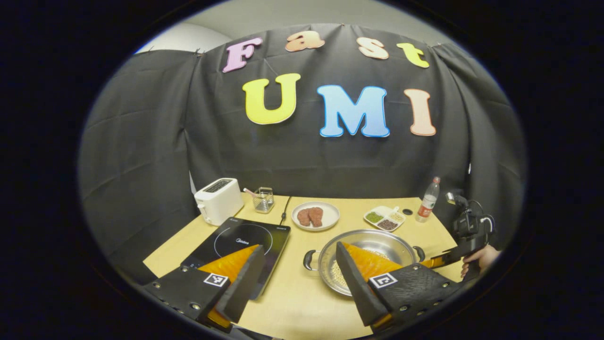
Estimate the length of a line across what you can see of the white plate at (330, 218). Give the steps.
Actual size ~ 21.9 cm
Edge pixels: (291, 216), (339, 216)
Size in the image = 339 - 291 = 48 px
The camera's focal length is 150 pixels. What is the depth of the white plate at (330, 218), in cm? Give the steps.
Distance = focal length * actual size / size in the image = 150 * 21.9 / 48 = 68.4 cm
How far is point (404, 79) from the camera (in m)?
0.568
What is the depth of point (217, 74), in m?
0.744
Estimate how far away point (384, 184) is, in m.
0.806
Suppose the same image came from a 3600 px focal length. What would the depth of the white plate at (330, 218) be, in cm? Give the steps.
Distance = focal length * actual size / size in the image = 3600 * 21.9 / 48 = 1642.5 cm
